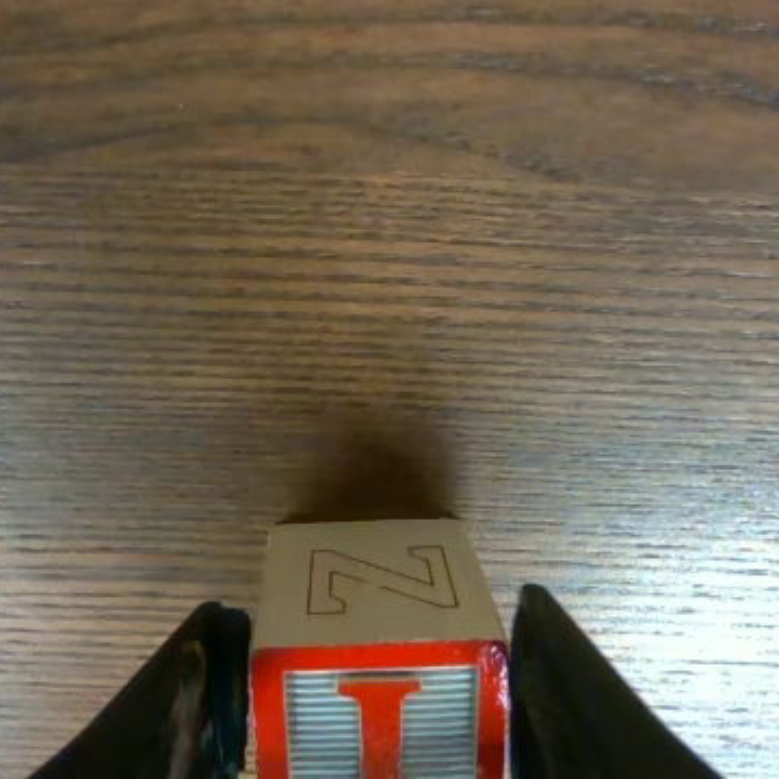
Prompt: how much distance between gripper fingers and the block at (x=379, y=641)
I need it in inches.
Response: Around 0.7 inches to the block at (x=379, y=641).

